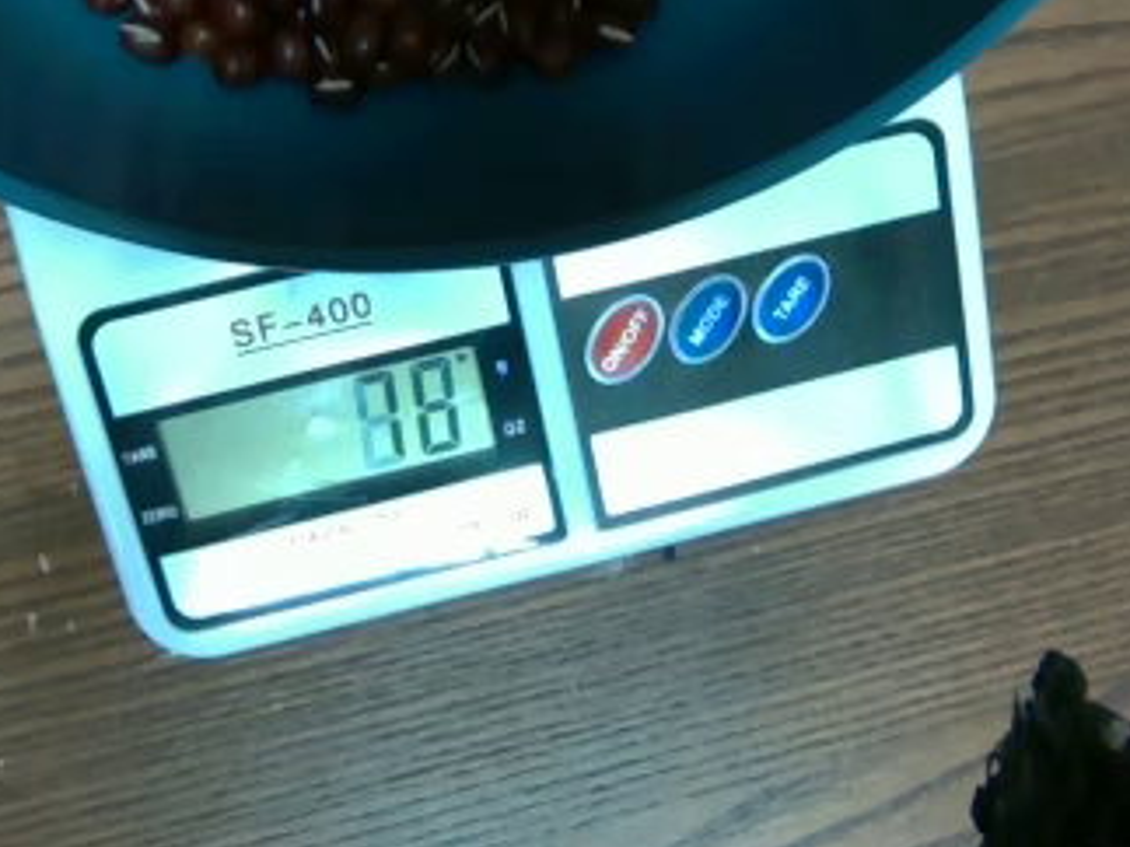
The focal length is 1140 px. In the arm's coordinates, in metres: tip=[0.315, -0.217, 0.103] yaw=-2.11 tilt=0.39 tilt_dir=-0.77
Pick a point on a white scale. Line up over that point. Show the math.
White scale: pixel (383, 442)
Spot straight below the gripper: (426, 506)
Offset right in the image ≈ -0.008 m
Offset up in the image ≈ 0.011 m
Image right, in the arm's axes = (cos(yaw), sin(yaw)) = (cos(-2.11), sin(-2.11)) = (-0.513, -0.858)
Image up, in the arm's axes = (-sin(yaw), cos(yaw)) = (0.858, -0.513)
Move = offset right · image right + offset up · image up = -0.008 · (-0.513, -0.858) + 0.011 · (0.858, -0.513) = (0.014, 0.001) m
Goal = tip + move = (0.315, -0.217) + (0.014, 0.001) = (0.329, -0.216) m
Distance to move = √(0.014² + 0.001²) = 0.014 m
Lined up already (within 0.02 m)? 0.014 < 0.02, so yes
